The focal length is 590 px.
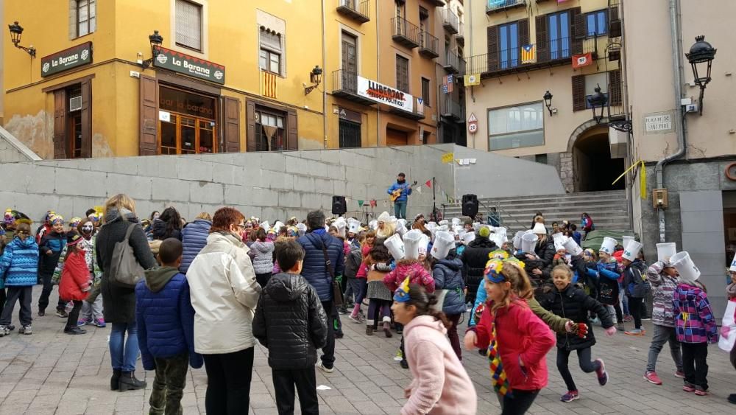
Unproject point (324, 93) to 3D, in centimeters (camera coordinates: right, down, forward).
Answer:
(-196, -506, 2634)

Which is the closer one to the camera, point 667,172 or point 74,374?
point 74,374

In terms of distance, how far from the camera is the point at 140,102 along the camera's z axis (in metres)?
19.1

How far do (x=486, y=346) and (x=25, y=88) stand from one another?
22.3 m

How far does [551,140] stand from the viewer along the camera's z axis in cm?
2798

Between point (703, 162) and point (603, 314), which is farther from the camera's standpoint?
point (703, 162)

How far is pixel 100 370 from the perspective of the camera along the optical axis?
6430mm

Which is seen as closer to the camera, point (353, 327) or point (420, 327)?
point (420, 327)

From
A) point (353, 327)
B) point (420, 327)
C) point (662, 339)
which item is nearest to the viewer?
point (420, 327)

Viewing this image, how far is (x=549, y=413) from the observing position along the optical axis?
18.4 ft

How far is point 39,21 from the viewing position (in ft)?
67.9

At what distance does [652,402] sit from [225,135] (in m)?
18.2

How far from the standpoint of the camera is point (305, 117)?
25.3m

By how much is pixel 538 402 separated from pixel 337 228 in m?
5.15

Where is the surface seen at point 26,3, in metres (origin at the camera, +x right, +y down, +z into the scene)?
(-12.29, -7.35, 21.25)

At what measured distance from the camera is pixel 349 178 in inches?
843

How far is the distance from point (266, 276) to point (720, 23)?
10.3m

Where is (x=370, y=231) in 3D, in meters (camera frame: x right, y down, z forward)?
(0.04, 0.41, 9.90)

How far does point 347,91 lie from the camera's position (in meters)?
26.8

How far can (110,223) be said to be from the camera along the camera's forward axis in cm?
572

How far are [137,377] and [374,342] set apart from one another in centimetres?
341

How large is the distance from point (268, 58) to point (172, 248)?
2068 cm

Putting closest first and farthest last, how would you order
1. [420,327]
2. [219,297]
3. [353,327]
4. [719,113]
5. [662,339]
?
[420,327] → [219,297] → [662,339] → [353,327] → [719,113]
